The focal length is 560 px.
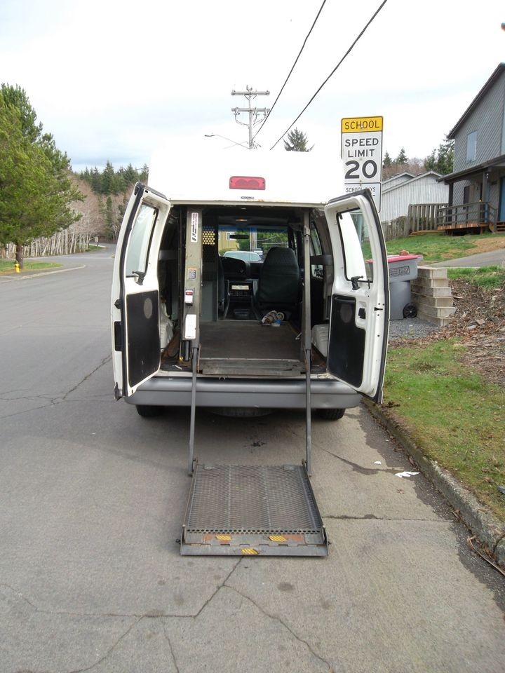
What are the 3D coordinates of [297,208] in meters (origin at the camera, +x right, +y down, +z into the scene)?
(0.44, -1.25, 5.48)

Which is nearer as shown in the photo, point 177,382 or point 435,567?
point 435,567

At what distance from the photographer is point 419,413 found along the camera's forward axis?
18.7 ft

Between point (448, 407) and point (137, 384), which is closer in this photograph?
point (137, 384)

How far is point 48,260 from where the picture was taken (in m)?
47.5

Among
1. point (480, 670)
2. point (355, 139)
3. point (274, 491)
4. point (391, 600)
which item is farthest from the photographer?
point (355, 139)

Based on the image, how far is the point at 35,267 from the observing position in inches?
1361

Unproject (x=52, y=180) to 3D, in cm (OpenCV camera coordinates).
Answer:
(-1142, -893, 3212)

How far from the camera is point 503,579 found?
3.26 meters

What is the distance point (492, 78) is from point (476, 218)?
6.72 metres

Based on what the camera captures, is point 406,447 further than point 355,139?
No

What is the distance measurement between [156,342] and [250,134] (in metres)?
28.4

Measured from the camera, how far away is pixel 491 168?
2534 centimetres

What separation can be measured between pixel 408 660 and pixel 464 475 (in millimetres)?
1935

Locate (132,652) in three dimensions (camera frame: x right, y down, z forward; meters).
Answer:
(-0.56, 1.47, 2.62)

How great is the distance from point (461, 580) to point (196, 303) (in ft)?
10.2

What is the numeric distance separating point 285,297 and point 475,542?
14.8 ft

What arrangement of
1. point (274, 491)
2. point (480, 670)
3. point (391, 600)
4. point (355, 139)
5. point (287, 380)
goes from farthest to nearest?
point (355, 139)
point (287, 380)
point (274, 491)
point (391, 600)
point (480, 670)

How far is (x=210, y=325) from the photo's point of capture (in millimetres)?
7500

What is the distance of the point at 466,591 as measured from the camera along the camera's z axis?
10.3 ft

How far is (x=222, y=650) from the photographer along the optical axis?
2.64 meters

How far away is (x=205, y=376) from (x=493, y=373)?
12.3 feet

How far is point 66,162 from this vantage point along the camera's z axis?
124 feet
